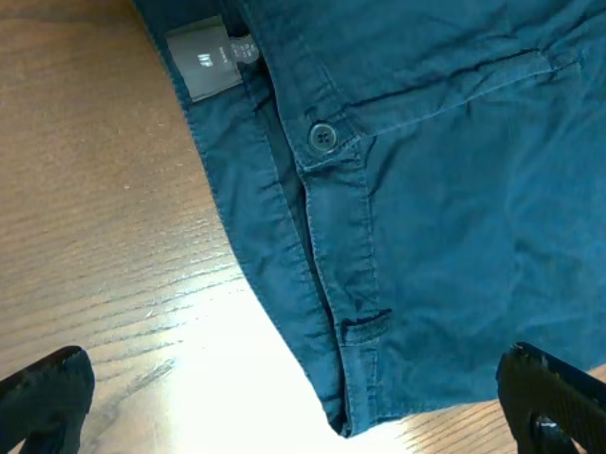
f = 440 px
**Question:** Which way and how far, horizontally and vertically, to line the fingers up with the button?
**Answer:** Right by 1.4 cm; up by 0.7 cm

